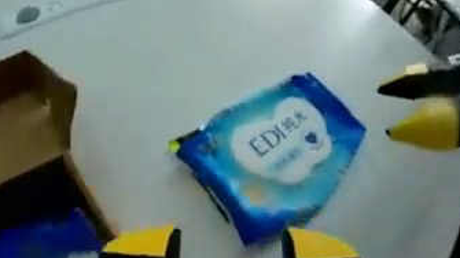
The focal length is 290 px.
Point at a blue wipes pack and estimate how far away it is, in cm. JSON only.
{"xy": [269, 159], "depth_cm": 24.3}
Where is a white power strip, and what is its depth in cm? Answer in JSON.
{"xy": [29, 17], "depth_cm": 32.5}
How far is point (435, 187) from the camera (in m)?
0.32
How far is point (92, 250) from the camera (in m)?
0.15
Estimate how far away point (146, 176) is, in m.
0.24
